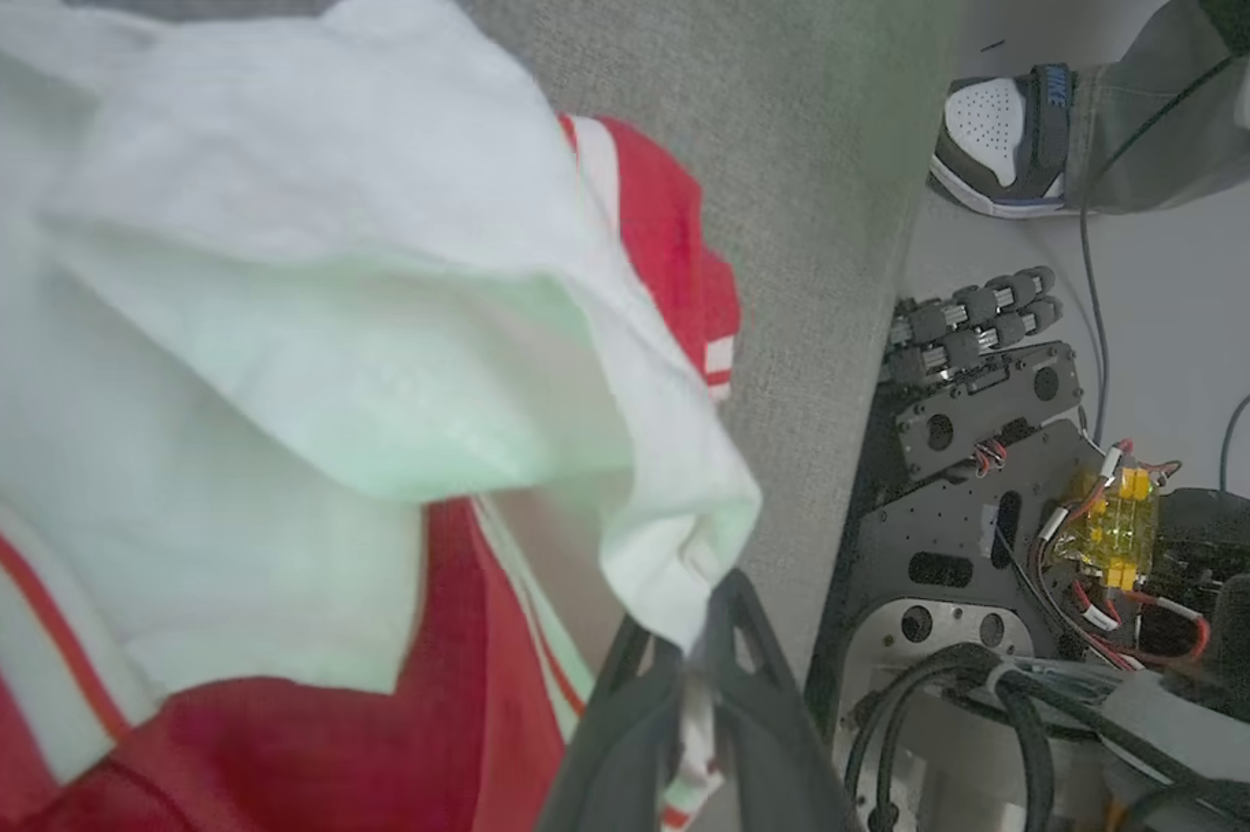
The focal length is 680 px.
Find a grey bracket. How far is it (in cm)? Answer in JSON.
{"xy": [1027, 392], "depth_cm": 46.1}
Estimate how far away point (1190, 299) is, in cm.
78.6
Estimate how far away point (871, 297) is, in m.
0.221
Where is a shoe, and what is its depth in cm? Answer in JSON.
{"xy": [1009, 114], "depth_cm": 61.5}
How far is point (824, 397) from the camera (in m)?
0.214
